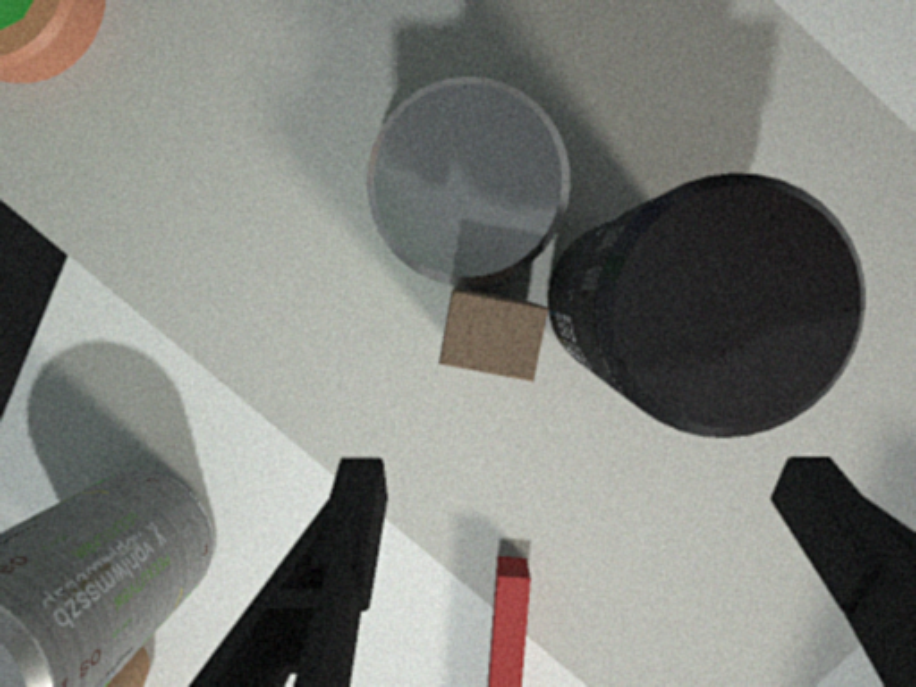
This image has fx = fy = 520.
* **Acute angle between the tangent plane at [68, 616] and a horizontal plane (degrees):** 90 deg
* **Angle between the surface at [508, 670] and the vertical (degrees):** 90 deg
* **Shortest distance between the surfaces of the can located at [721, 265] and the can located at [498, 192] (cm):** 1cm
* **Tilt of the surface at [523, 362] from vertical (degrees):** 90 deg
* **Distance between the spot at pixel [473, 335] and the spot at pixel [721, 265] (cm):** 8cm
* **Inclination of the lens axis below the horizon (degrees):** 83 deg
